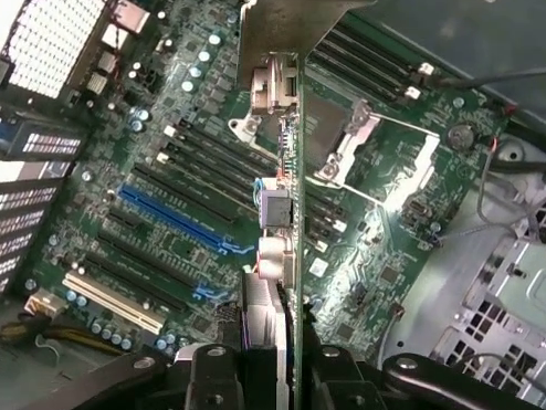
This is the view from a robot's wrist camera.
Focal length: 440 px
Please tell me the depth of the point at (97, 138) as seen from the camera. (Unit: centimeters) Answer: About 33.3 centimeters
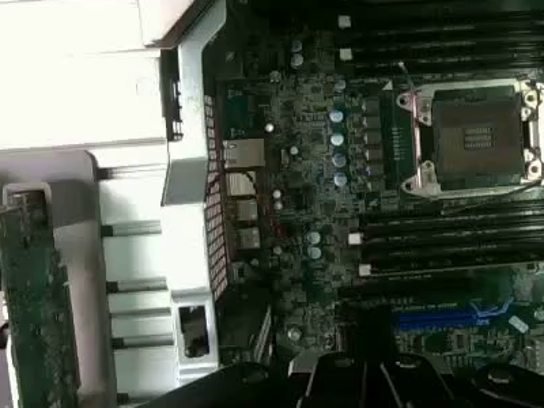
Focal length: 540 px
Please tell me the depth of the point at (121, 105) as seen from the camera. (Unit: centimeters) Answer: About 37.6 centimeters
